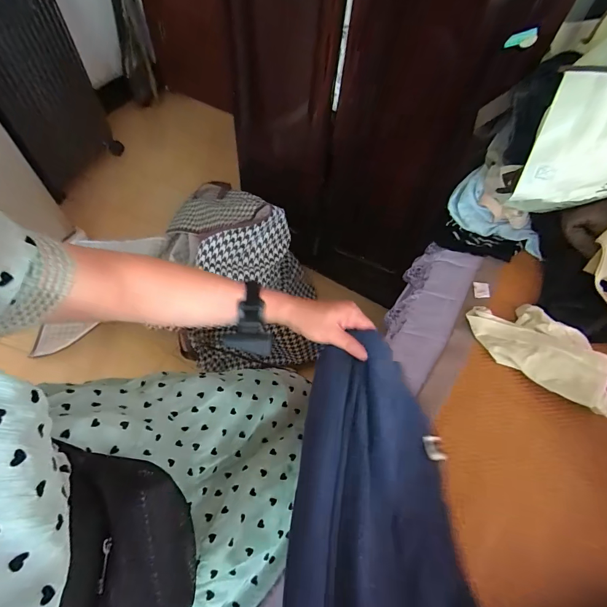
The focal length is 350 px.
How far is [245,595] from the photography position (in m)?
0.426

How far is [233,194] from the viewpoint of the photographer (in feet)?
3.709

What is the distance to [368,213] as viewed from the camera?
111.8cm

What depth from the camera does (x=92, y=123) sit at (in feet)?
4.295

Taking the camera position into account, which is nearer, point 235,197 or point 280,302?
point 280,302

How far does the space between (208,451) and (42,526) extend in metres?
0.270

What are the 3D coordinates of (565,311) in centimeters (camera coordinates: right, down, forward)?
(49.0, 1.7, 68.0)

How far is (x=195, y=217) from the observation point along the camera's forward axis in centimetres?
112.0

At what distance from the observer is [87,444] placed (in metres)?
0.372

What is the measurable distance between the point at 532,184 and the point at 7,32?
1381 millimetres

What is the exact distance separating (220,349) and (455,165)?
2.501ft

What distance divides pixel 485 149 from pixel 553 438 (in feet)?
1.945

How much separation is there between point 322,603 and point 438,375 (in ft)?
1.249

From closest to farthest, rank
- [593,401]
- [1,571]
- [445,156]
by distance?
1. [1,571]
2. [593,401]
3. [445,156]

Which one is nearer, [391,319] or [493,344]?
[493,344]

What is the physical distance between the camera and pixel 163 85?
5.674 ft

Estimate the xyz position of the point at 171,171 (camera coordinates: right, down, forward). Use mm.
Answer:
(-608, -599, 1610)

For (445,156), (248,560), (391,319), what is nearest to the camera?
(248,560)

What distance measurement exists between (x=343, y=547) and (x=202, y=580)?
0.558ft

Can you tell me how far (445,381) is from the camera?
59.3cm

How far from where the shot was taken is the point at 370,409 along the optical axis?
43.8 cm

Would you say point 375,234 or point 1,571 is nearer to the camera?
point 1,571

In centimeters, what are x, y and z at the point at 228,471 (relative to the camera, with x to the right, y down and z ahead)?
(-10.9, 24.2, 49.3)
